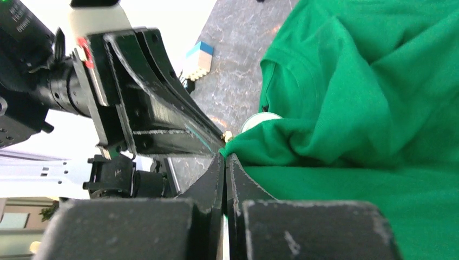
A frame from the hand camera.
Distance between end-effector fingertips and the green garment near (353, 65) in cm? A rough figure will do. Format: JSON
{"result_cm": 11}
